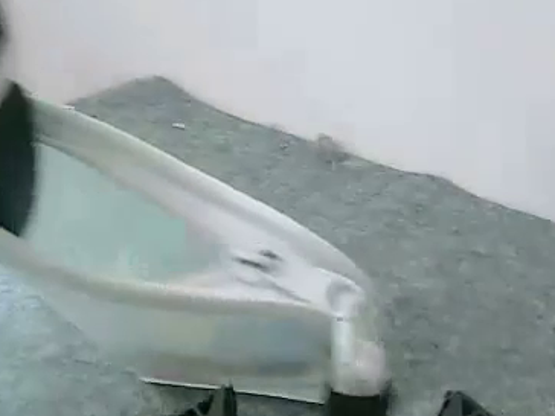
Let me know the depth of the spot at pixel x=519, y=238.
1. 17.7 centimeters
2. 69.9 centimeters
3. 28.0 centimeters
4. 44.2 centimeters
-> 4. 44.2 centimeters
Which object, the pale wall seen at x=481, y=40 or the spot at pixel x=37, y=52, has more distance to the camera?
1. the spot at pixel x=37, y=52
2. the pale wall seen at x=481, y=40
-> 1. the spot at pixel x=37, y=52
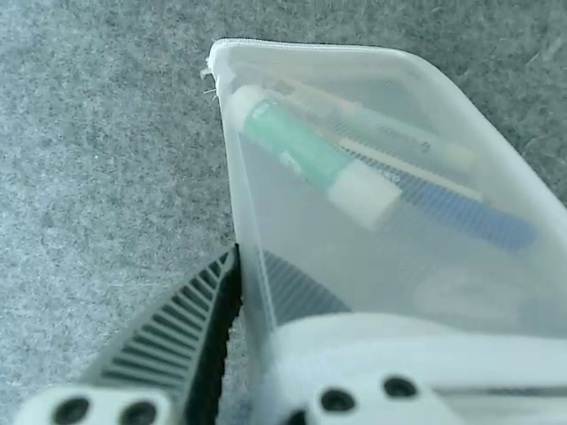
Let me know the depth of the pale pen seen at x=381, y=133.
1. 23.8 centimeters
2. 50.7 centimeters
-> 1. 23.8 centimeters
